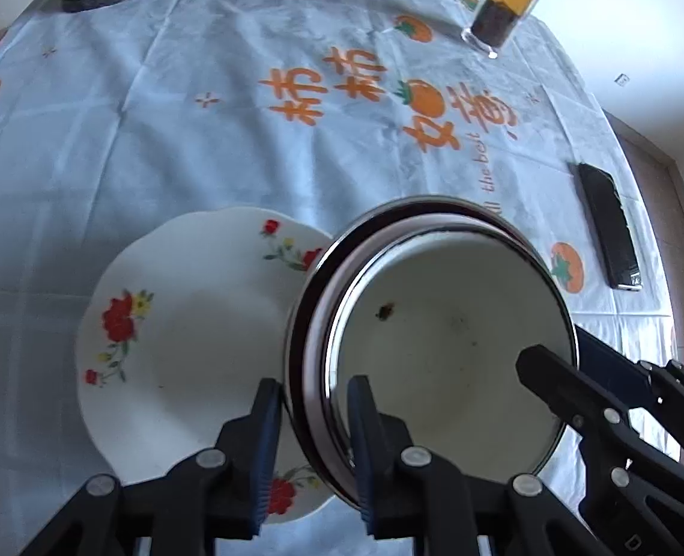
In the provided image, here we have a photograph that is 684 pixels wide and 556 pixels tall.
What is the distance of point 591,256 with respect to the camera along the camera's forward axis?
0.333 m

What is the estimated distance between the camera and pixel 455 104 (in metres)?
0.349

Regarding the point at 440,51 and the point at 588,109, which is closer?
the point at 440,51

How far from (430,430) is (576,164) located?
400 mm

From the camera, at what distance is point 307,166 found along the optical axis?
0.276 metres

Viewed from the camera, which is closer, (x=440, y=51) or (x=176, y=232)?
(x=176, y=232)

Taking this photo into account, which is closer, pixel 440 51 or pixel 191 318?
pixel 191 318

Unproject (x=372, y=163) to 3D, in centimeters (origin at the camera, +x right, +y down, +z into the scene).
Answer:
(2.6, -9.4, 29.3)

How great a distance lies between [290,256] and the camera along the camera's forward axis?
0.212 meters

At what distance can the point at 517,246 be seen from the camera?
0.136 m

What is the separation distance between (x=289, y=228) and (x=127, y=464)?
0.159 m

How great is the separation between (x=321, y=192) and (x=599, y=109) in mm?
548

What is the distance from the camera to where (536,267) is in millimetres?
136

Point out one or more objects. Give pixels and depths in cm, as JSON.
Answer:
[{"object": "dark-rimmed metal bowl", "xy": [310, 329], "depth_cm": 11.2}, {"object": "white bowl", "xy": [445, 353], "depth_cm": 16.4}, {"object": "black phone", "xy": [608, 226], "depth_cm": 34.9}]

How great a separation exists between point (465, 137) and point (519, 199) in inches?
3.16

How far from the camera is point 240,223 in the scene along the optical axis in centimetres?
20.4

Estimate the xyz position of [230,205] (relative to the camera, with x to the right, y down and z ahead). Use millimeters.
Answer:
(-79, -52, 251)

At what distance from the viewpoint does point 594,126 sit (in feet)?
1.429
